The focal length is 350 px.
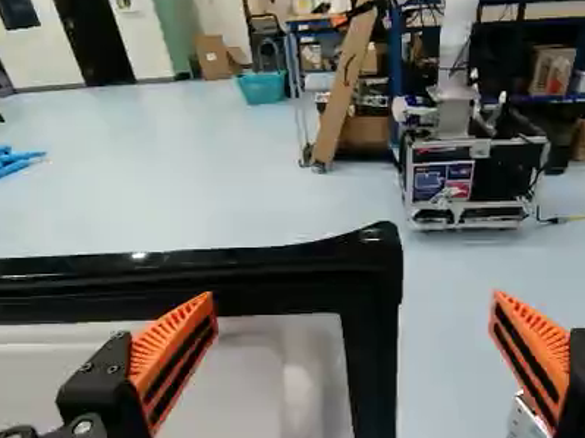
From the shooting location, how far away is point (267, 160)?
8.593ft

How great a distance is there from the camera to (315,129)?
3052 mm

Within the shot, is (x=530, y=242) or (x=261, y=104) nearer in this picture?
(x=530, y=242)

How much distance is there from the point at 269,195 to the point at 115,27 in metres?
5.535

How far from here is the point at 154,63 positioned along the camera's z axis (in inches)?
243.97

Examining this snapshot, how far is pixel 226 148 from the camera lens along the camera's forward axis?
2.950m

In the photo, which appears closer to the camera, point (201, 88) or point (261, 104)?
point (261, 104)

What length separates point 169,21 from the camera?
5.937m

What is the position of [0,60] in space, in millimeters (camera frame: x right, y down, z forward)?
(-4833, -2656, 6645)

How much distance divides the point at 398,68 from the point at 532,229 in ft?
3.768

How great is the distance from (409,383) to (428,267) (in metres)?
0.543

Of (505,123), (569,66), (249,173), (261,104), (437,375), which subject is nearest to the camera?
(437,375)

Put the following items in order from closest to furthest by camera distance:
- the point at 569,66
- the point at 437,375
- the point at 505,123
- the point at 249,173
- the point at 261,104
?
the point at 437,375 < the point at 505,123 < the point at 569,66 < the point at 249,173 < the point at 261,104

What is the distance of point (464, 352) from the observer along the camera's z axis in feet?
3.285

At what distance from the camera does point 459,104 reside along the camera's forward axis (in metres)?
1.399

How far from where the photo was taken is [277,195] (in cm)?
210.9

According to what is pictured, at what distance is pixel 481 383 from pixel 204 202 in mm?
1696

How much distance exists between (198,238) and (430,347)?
119.7cm

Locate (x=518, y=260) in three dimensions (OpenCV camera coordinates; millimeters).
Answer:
(924, 168, 1308)

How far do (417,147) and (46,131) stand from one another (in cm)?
416.8

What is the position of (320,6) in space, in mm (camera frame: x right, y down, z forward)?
(355, -2632, 4353)

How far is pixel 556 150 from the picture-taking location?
1.834 metres

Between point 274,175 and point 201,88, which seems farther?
point 201,88
